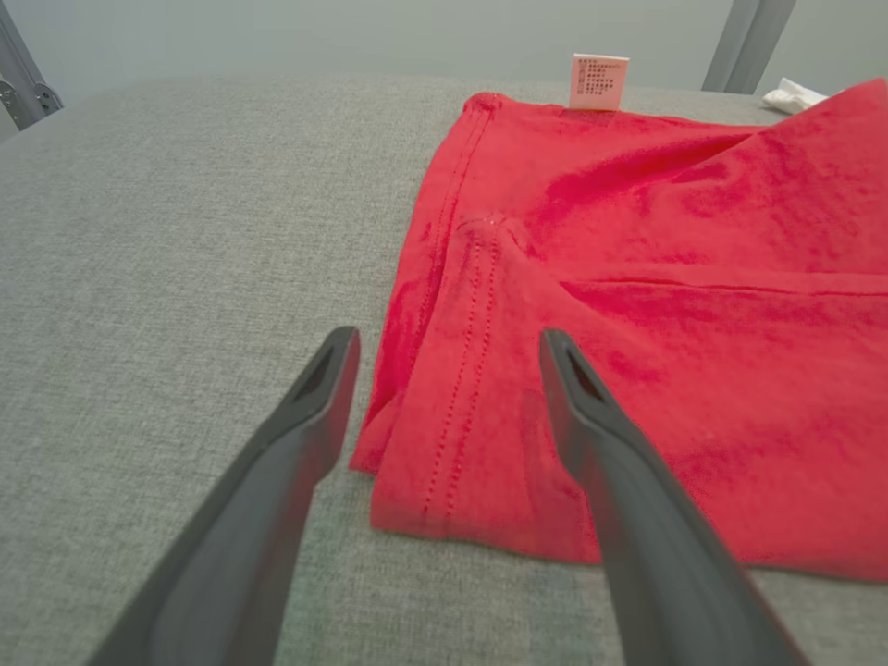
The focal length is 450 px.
(1) If this photo were placed immediately to the left of another photo, would the red fabric near [709, 317] be closer to the join than to this photo's outer edge? Format: JSON
Solution: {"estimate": "yes"}
(2) If the red fabric near [709, 317] slid sideways at a constant speed, which way, right or left, would get it out of the photo sooner? Format: JSON
Solution: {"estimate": "right"}
